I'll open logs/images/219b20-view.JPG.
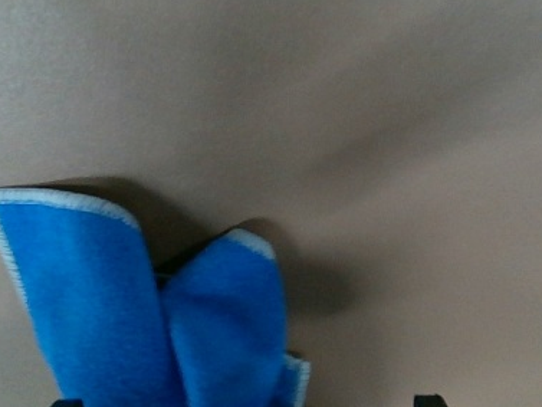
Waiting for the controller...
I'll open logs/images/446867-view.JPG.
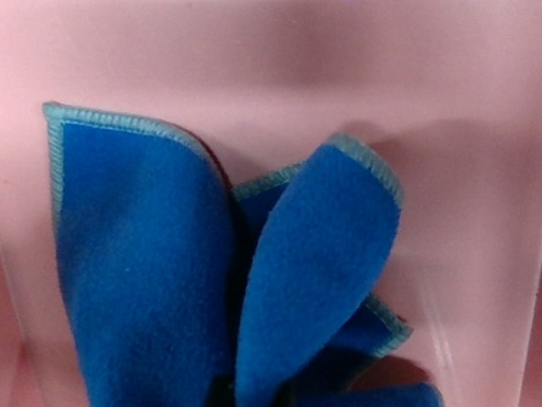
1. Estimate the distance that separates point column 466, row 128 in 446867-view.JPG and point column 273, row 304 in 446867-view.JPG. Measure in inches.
3.9
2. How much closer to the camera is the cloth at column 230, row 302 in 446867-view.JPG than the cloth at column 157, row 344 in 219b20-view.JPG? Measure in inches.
1.4
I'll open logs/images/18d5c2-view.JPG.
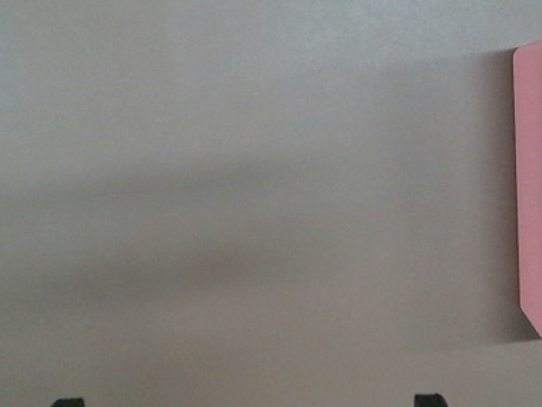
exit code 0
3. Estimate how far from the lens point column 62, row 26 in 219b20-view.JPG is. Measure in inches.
7.5
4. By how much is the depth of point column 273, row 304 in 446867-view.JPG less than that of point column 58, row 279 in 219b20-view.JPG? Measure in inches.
3.3
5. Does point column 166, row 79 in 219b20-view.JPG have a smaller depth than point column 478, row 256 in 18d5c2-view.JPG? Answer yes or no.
Yes.
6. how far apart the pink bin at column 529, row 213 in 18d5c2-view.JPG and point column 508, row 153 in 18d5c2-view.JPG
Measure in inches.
2.9
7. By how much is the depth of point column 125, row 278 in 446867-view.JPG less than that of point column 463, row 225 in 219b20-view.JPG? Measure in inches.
1.5
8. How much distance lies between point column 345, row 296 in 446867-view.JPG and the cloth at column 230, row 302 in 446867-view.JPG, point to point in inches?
1.7
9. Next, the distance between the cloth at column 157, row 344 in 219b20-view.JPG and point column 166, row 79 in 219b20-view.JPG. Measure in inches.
3.9
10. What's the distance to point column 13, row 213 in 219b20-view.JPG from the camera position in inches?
9.0
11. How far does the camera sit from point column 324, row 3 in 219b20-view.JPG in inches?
7.0
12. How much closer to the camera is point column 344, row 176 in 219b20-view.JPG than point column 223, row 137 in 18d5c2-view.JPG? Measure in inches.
15.8
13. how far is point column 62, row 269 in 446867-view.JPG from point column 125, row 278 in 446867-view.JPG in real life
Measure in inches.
1.6
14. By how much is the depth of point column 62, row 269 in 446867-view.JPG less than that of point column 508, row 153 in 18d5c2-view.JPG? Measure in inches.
15.7
